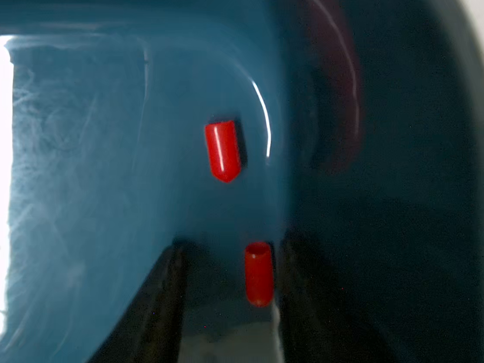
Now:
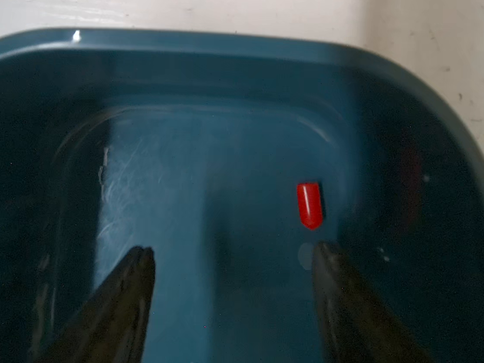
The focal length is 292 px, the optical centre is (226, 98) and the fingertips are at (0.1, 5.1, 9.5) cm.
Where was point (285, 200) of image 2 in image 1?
[194, 150]
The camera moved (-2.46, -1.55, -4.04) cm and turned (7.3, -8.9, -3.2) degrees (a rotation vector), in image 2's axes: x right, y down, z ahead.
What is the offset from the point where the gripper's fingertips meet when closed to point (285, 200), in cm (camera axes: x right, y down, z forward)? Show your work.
In image 1: (194, 150)
Lens distortion: small
Corrected for the turn = (194, 150) rotated by (-7.3, 8.9, 3.2) degrees = (235, 188)
Parallax in x = 235 − 285 = -50 px
Pixels from centre = 235 − 226 = 9 px
Depth = (focal length × move right − pixels from centre × move ahead) / parallax = (292 × (-2.46) − 9 × (-4.04)) / (-50) = (-718.32 − (-36.36)) / (-50) = -681.96 / (-50) = 13.6 cm
Right of the camera ≈ 2.8 cm
Down from the camera ≈ 4.4 cm
From the fingertips = (right, down, depth) − fingertips = (2.8, 4.4, 13.6) − (0.1, 5.1, 9.5) = (2.7, -0.7, 4.1) cm
Between the fingers? no
